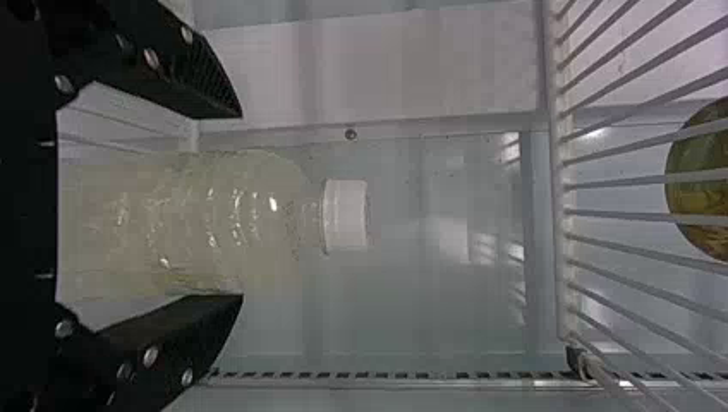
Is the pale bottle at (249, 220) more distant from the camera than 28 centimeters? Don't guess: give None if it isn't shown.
Nope.
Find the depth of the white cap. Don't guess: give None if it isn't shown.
Roughly 14.5 centimeters.
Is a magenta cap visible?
Nope.
